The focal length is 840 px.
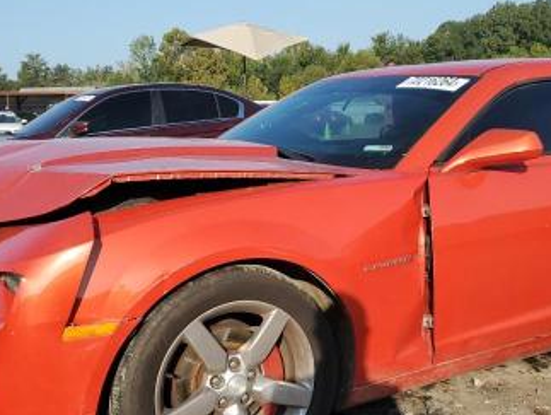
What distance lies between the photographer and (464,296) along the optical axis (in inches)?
125

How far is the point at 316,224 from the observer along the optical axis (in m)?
2.93

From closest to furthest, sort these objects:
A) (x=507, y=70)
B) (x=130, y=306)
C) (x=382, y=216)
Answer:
(x=130, y=306), (x=382, y=216), (x=507, y=70)

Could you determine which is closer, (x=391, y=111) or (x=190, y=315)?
(x=190, y=315)

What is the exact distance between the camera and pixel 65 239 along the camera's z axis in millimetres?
2563

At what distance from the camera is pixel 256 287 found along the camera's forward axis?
2778 mm

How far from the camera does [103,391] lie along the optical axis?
267cm

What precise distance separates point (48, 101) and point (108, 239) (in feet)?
204

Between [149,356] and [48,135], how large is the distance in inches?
254

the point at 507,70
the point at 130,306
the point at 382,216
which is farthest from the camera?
the point at 507,70

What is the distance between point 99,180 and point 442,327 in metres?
1.39

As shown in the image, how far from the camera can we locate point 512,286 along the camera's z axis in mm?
3302

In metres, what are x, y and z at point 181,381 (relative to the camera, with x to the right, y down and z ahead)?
(-0.32, 0.59, 2.82)

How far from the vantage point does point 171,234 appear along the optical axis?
8.74 ft

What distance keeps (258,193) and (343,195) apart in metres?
0.32

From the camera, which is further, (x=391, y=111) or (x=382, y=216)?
(x=391, y=111)

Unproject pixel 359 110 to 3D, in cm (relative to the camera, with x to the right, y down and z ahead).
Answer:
(38, -44, 382)

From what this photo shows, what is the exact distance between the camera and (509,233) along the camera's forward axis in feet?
10.7

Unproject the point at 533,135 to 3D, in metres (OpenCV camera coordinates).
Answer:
(0.96, -0.27, 3.11)

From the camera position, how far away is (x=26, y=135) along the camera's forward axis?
28.4 ft

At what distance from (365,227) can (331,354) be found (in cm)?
47

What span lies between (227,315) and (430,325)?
2.66 ft

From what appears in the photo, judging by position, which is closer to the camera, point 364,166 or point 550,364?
point 364,166
